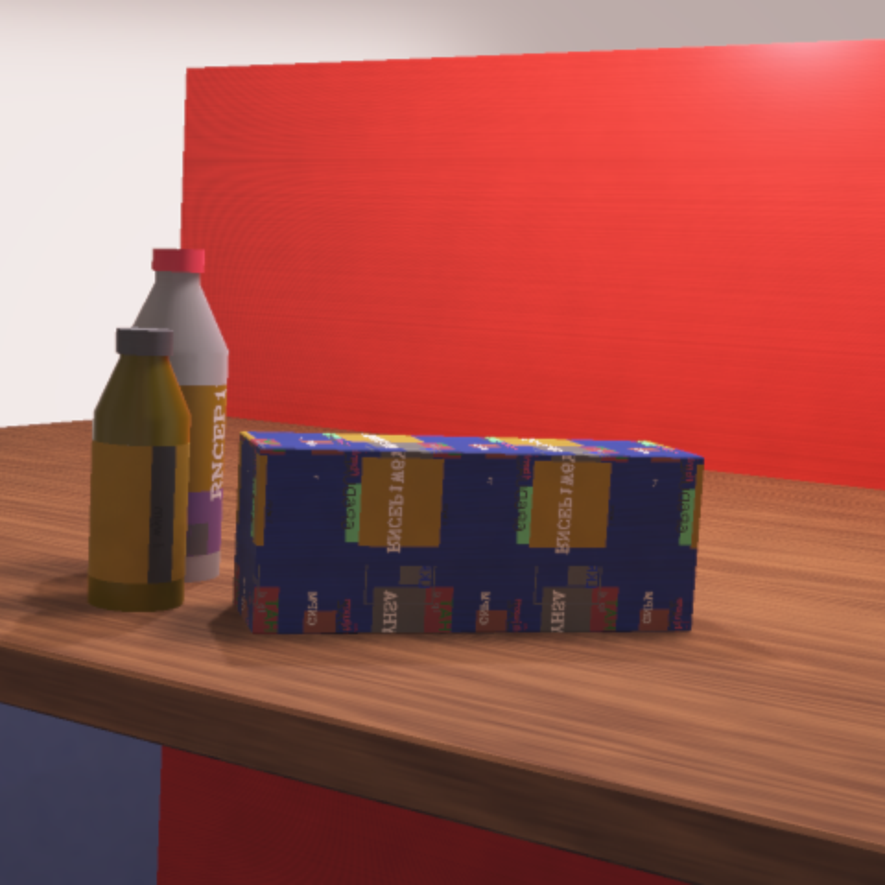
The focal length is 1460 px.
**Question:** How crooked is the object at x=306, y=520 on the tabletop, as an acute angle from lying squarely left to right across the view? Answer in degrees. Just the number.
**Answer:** 16

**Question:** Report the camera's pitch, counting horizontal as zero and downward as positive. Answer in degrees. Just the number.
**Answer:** 6

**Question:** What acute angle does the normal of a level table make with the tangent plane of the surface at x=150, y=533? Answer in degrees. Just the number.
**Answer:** 0

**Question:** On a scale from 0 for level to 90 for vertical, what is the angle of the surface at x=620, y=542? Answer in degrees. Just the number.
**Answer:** 90

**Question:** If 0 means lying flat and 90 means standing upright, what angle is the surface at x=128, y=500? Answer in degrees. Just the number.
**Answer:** 90

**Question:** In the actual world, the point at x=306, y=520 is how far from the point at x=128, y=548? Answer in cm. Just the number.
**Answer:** 9.9

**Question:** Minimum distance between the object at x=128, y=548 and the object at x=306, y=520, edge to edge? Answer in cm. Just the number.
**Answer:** 2.6

